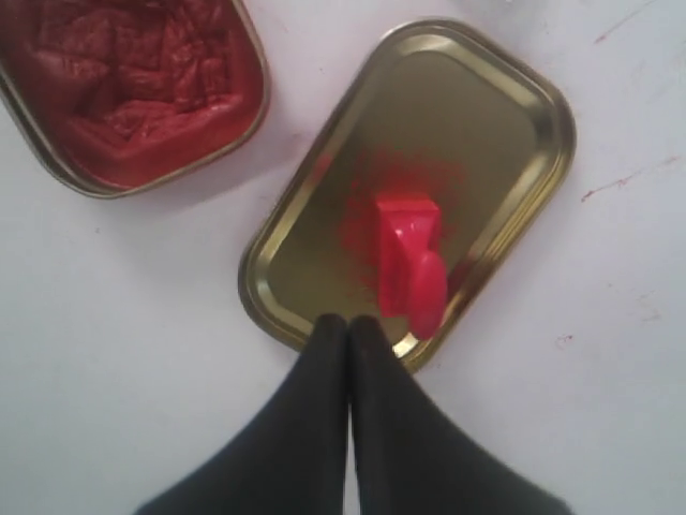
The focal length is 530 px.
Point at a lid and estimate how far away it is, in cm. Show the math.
Pixel: (461, 117)
Edge pixels: (315, 142), (496, 268)
Size in pixels = sqrt((496 - 315)^2 + (268 - 142)^2) = 221 px
Actual size: about 8.7 cm
Distance = focal length * actual size / size in pixels = 530 * 8.7 / 221 = 20.9 cm
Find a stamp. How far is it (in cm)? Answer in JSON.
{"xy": [408, 251], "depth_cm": 16.4}
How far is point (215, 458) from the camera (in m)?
0.07
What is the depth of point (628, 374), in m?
0.22
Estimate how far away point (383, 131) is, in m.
0.20
